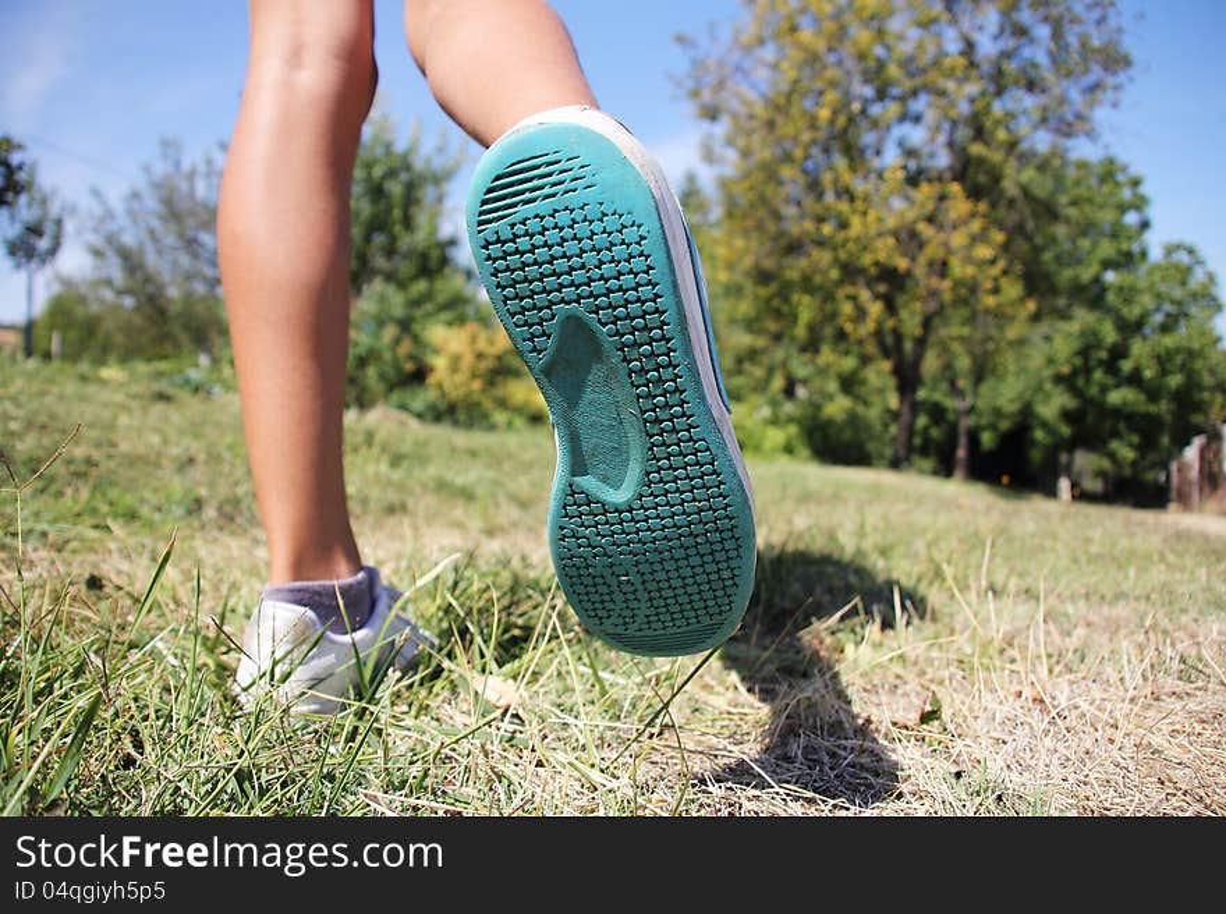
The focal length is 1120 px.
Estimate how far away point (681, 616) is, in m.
0.806
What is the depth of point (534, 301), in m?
0.778
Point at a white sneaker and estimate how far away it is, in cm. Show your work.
Pixel: (322, 652)
Edge pixels: (236, 675), (424, 631)
Size in pixels = √((424 − 236)² + (675 − 631)²) = 193 px
True size ≈ 15.0 cm
Depth = focal length × true size / size in pixels = 1120 × 15.0 / 193 = 87.0 cm
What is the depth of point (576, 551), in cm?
80.8
